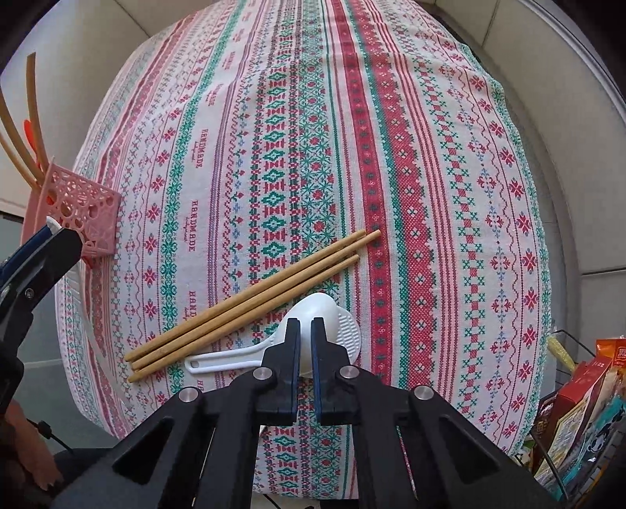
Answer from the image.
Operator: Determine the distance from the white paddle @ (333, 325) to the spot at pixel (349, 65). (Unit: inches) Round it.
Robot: It's about 9in.
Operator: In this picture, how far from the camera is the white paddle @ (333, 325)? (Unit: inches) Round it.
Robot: Close to 5in.
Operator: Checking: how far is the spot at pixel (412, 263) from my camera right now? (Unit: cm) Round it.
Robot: I'd estimate 14cm.
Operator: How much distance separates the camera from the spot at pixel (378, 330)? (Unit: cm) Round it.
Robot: 14cm from the camera.
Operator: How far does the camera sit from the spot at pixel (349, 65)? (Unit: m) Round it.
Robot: Its depth is about 0.16m.
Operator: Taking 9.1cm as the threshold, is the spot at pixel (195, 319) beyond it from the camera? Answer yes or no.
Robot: yes
